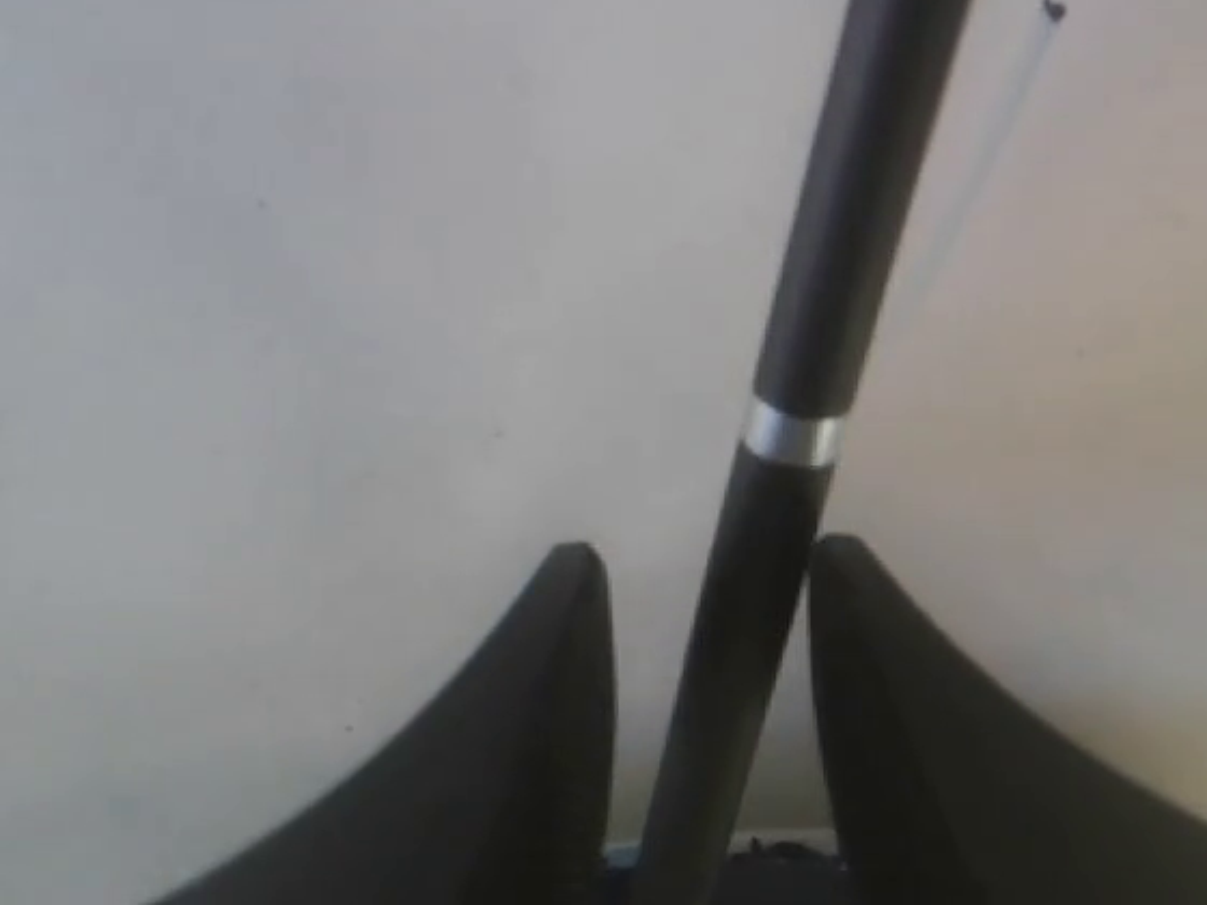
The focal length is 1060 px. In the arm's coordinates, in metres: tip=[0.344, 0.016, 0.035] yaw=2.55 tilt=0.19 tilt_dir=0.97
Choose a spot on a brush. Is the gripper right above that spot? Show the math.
Brush: pixel (863, 151)
Going straight down, the gripper lands at: (698, 466)
Error right in the image ≈ 0.016 m
Error up in the image ≈ 0.047 m
Image right, in the arm's axes = (cos(yaw), sin(yaw)) = (cos(2.55), sin(2.55)) = (-0.830, 0.558)
Image up, in the arm's axes = (-sin(yaw), cos(yaw)) = (-0.558, -0.830)
Move = error right * image right + error up * image up = 0.016 * (-0.830, 0.558) + 0.047 * (-0.558, -0.830) = (-0.040, -0.030) m
New position = tip + move = (0.344, 0.016) + (-0.040, -0.030) = (0.304, -0.014) m
Length of the move = sqrt((-0.040)^2 + (-0.030)^2) = 0.050 m
Lined up (within 0.02 m)? 0.050 >= 0.02, so no
